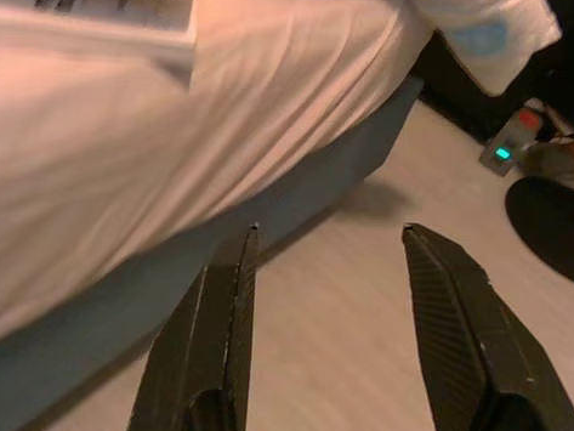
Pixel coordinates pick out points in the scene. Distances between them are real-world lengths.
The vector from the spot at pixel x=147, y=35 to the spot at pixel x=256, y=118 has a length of 142 millimetres.
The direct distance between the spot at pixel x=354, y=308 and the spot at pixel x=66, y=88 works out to 640 millimetres.
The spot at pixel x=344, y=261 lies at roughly 898 millimetres from the camera.
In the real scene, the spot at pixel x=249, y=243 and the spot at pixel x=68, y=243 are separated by 295 millimetres, point to point.
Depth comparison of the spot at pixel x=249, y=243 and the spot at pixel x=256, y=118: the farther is the spot at pixel x=256, y=118.
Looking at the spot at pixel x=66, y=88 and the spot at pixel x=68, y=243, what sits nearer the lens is the spot at pixel x=66, y=88.
